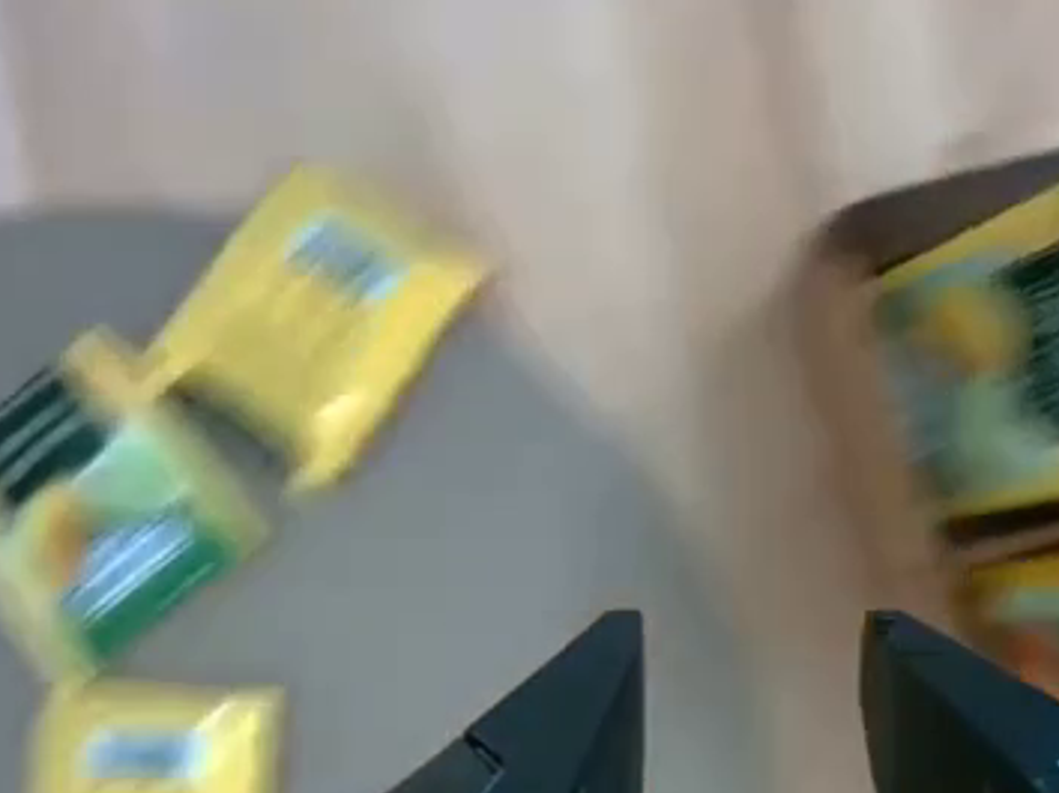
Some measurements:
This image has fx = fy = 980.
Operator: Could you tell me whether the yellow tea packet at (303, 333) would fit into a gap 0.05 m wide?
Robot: No.
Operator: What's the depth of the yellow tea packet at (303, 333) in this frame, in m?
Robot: 0.267 m.
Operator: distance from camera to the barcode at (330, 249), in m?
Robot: 0.272 m.
